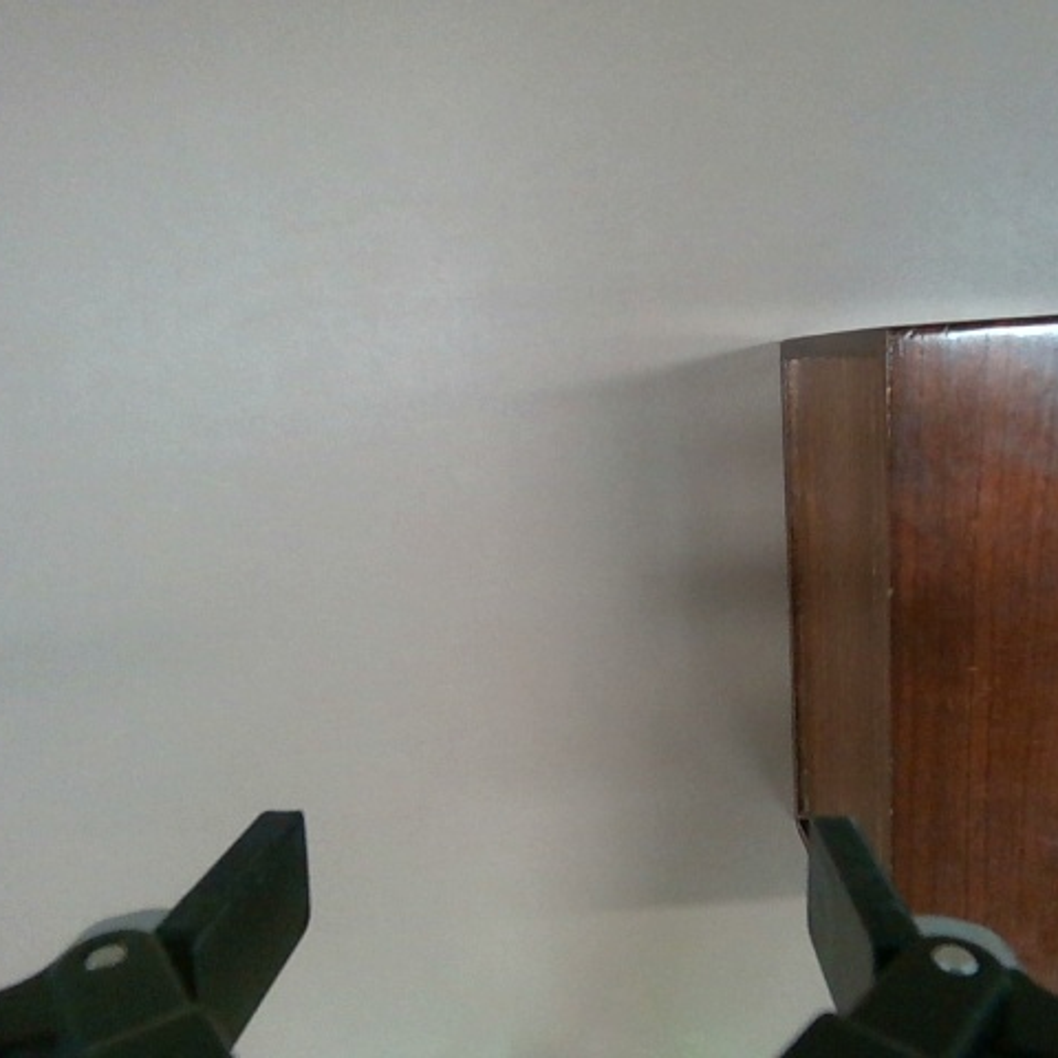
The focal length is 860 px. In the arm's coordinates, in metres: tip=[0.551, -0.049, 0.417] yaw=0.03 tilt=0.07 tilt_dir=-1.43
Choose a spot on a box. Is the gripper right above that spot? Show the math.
Box: pixel (1043, 660)
Going straight down, the gripper lands at: (591, 530)
Error right in the picture ≈ 0.205 m
Error up in the picture ≈ -0.031 m
Picture right, in the arm's axes = (cos(yaw), sin(yaw)) = (cos(0.03), sin(0.03)) = (1.000, 0.030)
Picture up, in the arm's axes = (-sin(yaw), cos(yaw)) = (-0.030, 1.000)
Move = error right × picture right + error up × picture up = 0.205 × (1.000, 0.030) + (-0.031) × (-0.030, 1.000) = (0.206, -0.025) m
New position = tip + move = (0.551, -0.049) + (0.206, -0.025) = (0.757, -0.074) m
Length of the move = √(0.206² + (-0.025)²) = 0.208 m
Lined up (within 0.02 m)? 0.208 ≥ 0.02, so no
